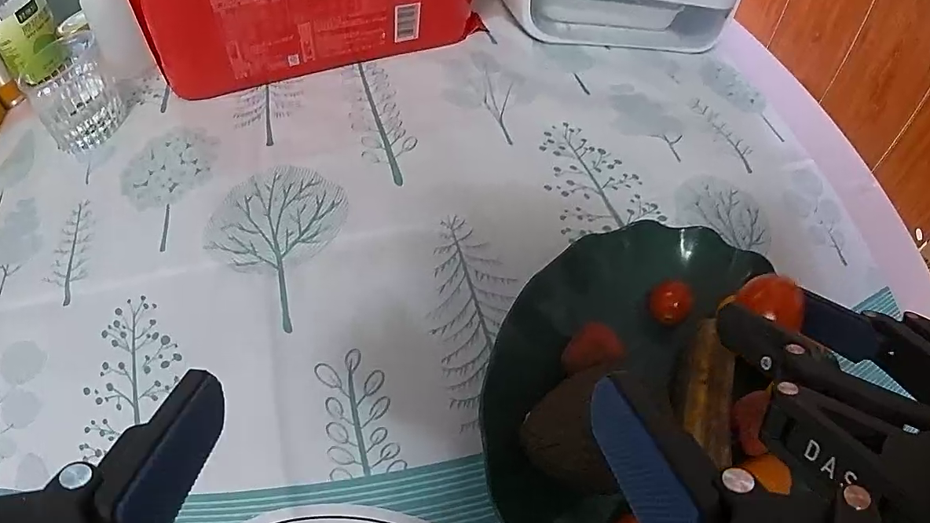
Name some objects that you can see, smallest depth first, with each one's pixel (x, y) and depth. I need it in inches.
1. brown elongated fruit: [556, 437]; 7.4 in
2. brown elongated fruit: [701, 397]; 7.7 in
3. clear glass cup: [81, 105]; 13.6 in

